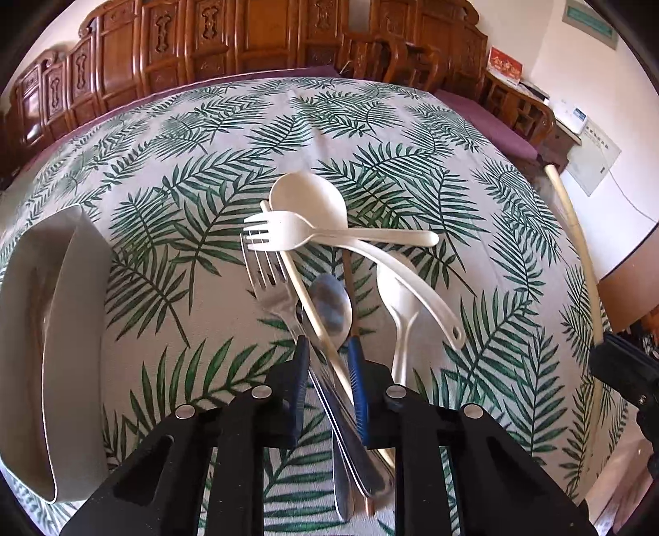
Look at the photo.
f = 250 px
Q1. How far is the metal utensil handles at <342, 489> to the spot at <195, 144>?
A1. 0.350 metres.

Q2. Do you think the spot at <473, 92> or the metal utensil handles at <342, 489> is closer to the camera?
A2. The metal utensil handles at <342, 489>.

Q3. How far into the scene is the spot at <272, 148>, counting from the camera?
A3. 0.241 metres.

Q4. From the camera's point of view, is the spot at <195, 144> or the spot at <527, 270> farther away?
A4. The spot at <195, 144>.

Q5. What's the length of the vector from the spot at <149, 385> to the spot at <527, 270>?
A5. 0.329 metres.

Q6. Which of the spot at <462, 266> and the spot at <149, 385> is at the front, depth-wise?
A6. The spot at <149, 385>.

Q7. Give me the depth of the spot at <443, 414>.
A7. 0.067 metres.

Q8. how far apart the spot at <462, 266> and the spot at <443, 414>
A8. 0.151 metres.

